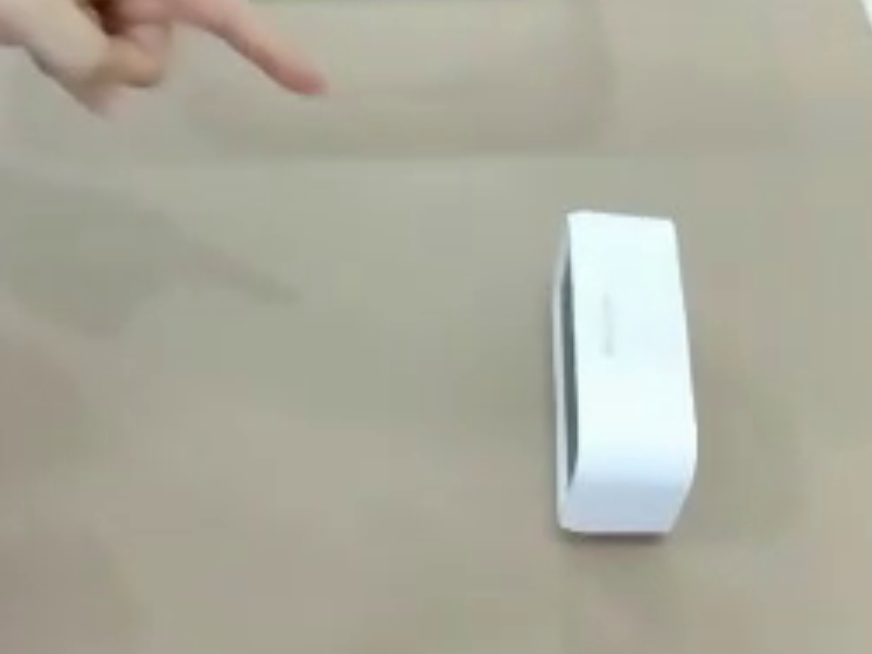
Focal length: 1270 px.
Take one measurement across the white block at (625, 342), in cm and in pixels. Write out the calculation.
True span: about 13.7 cm
Edges: (625, 218), (625, 533)
Span in the image = 533 - 218 = 315 px
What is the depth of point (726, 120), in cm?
66.3
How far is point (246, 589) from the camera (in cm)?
53.6
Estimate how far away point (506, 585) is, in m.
0.53
